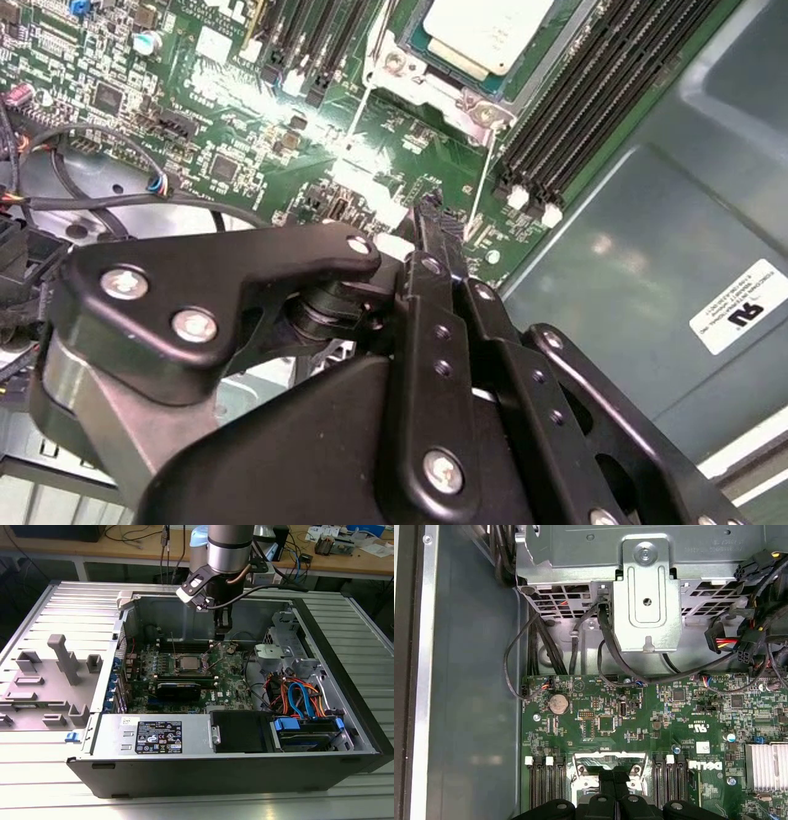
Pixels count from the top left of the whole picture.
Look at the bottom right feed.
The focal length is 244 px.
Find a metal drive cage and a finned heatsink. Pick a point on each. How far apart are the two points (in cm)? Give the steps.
Metal drive cage: at (646, 592), depth ≈ 17.5 cm
Finned heatsink: at (766, 764), depth ≈ 23.0 cm
Gap in the image plane ≈ 19.3 cm
Depth gap = 23.0 - 17.5 = 5.5 cm
Total distance = √(gap in the image plane² + depth gap²) = √(19.3² + 5.5²) = 20.1 cm
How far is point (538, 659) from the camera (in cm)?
27.7
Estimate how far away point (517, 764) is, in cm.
24.5
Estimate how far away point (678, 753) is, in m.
0.234
